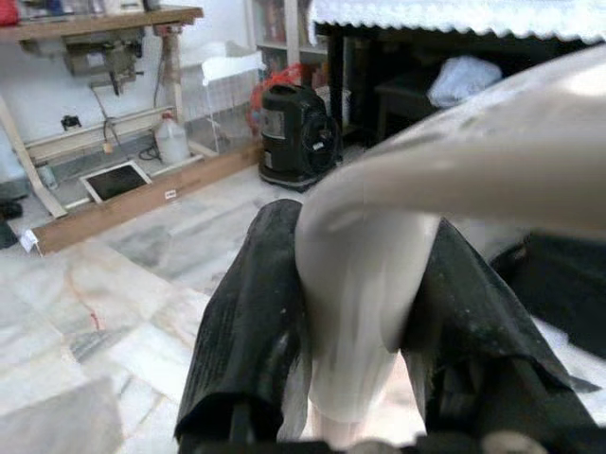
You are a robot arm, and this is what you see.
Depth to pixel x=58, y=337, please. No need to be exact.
106 centimeters

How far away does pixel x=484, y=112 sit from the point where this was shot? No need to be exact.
6 centimeters

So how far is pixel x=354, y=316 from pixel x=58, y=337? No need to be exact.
125 centimeters

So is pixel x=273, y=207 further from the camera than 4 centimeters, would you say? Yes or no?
yes

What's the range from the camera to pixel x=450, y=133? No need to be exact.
7 centimeters

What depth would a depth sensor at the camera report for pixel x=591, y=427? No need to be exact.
6 centimeters

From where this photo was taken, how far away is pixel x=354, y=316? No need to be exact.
7 centimeters

